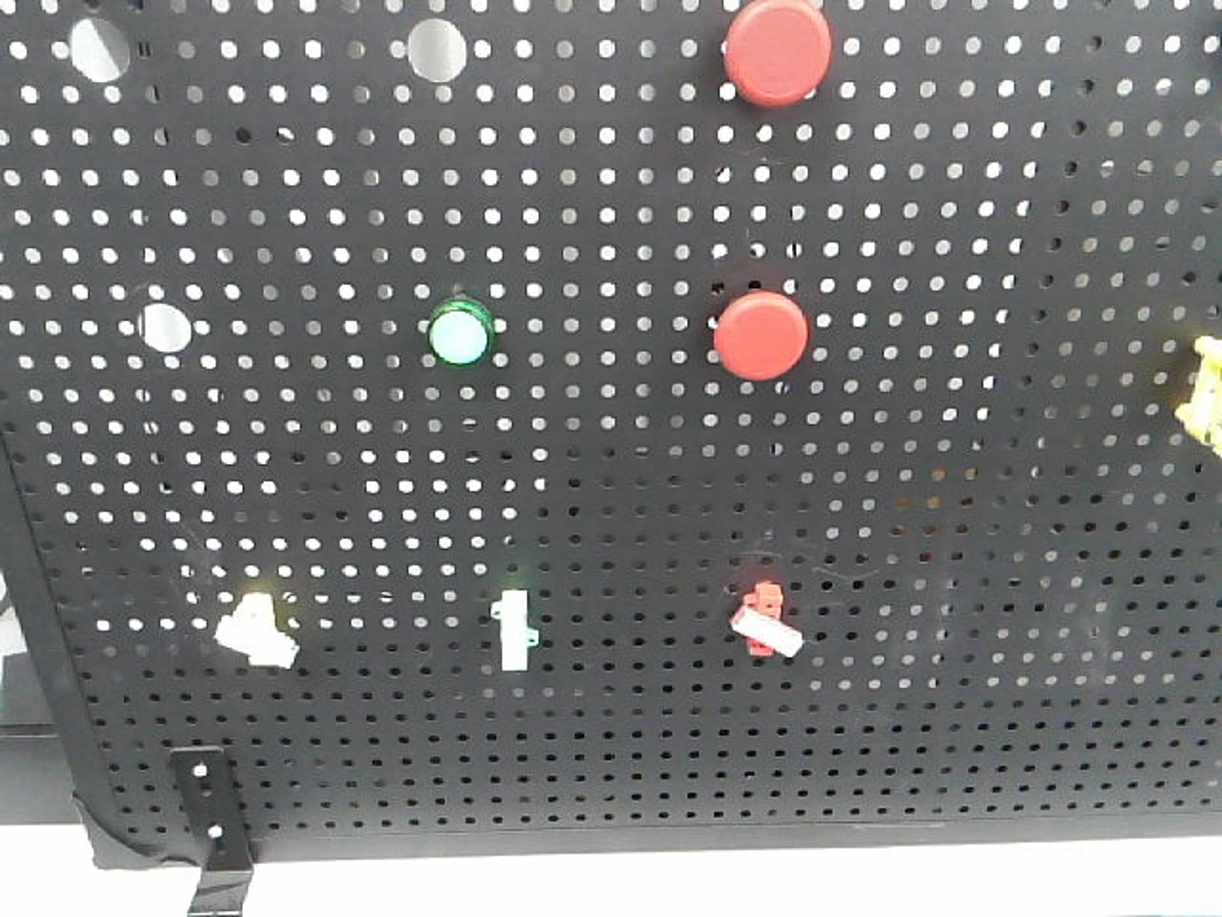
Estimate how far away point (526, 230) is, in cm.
39.0
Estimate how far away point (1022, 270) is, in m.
0.408
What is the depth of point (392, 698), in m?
0.499
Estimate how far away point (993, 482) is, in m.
0.458
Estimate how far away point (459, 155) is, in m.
0.376
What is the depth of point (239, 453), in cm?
43.3
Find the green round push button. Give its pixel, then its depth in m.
(461, 331), 0.394 m
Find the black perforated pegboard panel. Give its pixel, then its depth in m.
(419, 413), 0.423 m
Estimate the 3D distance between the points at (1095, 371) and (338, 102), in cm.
34.8
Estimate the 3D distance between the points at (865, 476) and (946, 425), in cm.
4.4
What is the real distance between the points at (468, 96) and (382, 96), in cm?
3.3
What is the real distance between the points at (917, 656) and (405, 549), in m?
0.273
